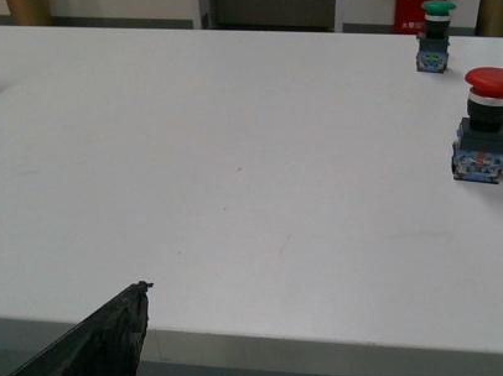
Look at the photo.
Query: If we only count the gripper's forward direction, how far is the red-capped button from the fingertips in millimeters?
Result: 249 millimeters.
Query: Is the gripper more to the left than the red-capped button is? (yes/no)
Result: Yes.
